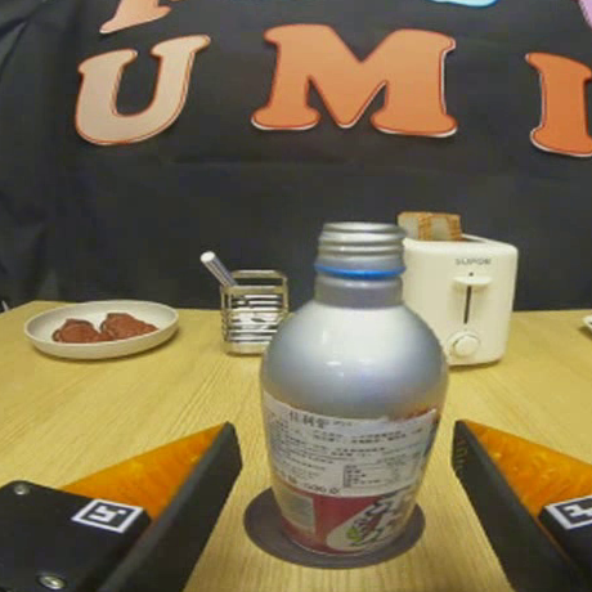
The bottle at (x=354, y=370) and the dark round coaster at (x=263, y=521) sit about five inches from each other.
